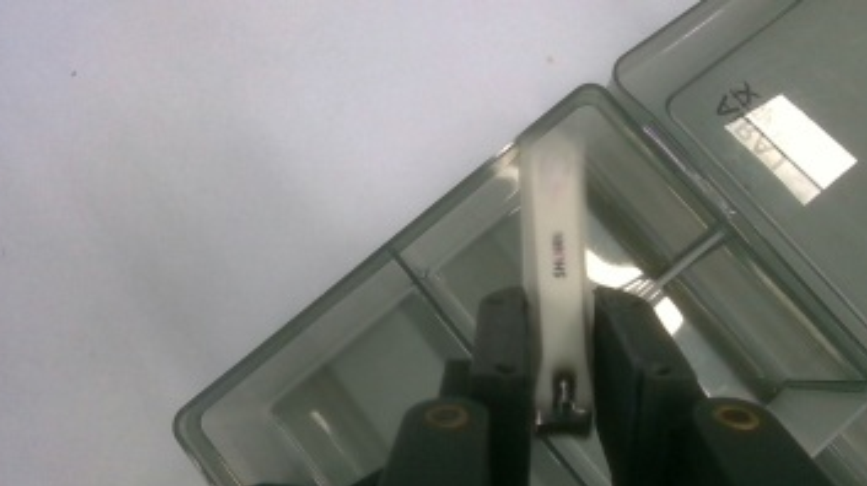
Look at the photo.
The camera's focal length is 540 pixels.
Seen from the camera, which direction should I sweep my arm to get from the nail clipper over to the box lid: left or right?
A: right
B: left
A
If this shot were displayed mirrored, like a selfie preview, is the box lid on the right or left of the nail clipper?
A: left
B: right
A
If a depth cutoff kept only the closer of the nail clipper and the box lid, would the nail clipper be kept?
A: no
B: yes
B
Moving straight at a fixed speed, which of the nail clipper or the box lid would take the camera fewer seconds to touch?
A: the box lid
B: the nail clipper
B
